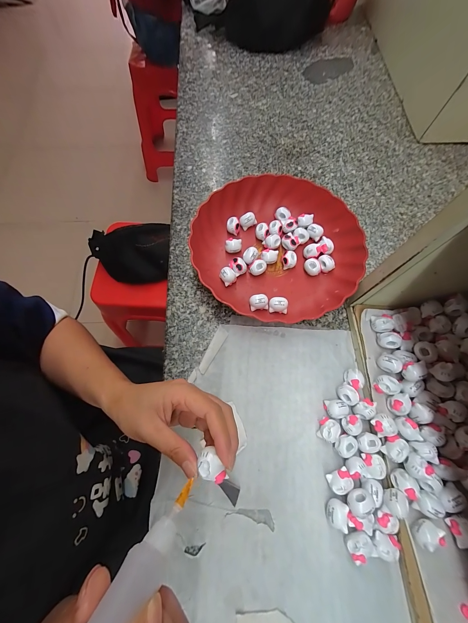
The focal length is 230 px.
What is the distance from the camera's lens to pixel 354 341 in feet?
1.077

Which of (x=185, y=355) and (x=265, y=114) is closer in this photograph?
(x=185, y=355)

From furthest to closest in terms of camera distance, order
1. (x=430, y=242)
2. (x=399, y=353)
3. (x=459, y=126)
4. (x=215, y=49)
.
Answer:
(x=215, y=49) → (x=459, y=126) → (x=399, y=353) → (x=430, y=242)

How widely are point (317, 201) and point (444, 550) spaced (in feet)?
1.475

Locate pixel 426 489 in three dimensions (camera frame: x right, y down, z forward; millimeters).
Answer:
(201, 188, 247)

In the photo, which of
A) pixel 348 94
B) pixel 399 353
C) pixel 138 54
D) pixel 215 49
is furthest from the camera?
pixel 138 54

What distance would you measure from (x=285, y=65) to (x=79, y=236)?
4.482 ft

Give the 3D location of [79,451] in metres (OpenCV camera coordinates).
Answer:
(-0.155, 0.140, 0.220)

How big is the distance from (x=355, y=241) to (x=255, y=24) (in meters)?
0.693

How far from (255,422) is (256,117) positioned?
606 mm

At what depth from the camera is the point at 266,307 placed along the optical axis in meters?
0.335

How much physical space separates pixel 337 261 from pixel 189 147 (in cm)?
37.1

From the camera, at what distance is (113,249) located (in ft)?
2.010

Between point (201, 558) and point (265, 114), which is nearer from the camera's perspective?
point (201, 558)

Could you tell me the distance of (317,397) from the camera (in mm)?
300

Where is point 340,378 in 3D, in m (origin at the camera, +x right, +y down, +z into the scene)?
(0.139, 0.089, 0.311)

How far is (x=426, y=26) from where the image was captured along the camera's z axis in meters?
0.666

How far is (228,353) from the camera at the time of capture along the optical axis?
12.46 inches

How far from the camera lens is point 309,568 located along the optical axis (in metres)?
0.235

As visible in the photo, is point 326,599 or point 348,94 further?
point 348,94

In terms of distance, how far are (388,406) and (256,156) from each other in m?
0.483

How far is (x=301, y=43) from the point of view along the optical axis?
2.172 feet

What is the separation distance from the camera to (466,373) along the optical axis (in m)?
0.282
